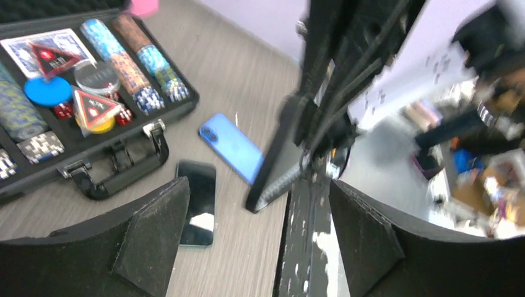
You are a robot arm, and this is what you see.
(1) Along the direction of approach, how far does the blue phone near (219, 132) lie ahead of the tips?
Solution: ~0.288 meters
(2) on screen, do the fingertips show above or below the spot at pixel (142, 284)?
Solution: Above
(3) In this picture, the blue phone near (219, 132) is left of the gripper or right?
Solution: Left
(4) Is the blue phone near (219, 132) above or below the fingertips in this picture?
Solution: Above
